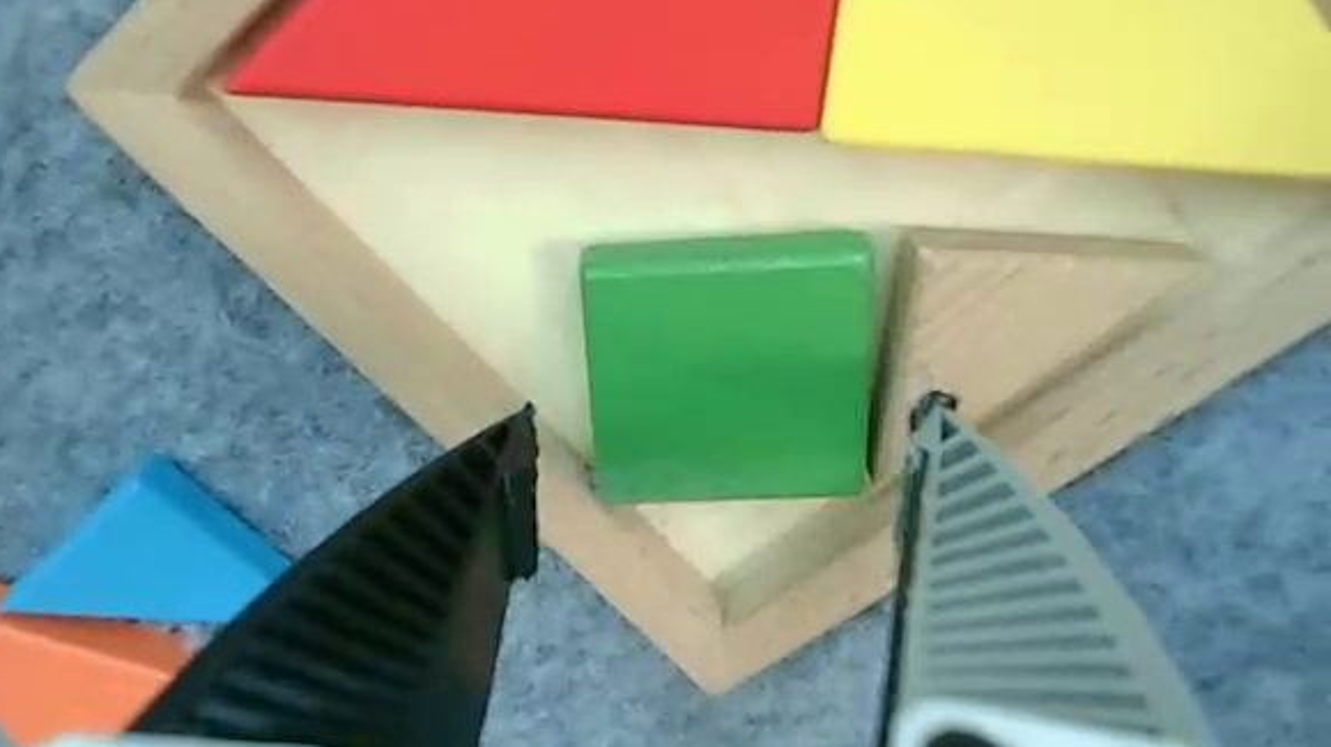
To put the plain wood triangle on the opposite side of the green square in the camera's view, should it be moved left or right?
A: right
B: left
B
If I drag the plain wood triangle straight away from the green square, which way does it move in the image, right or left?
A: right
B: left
A
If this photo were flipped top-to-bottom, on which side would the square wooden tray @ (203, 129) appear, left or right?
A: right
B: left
B
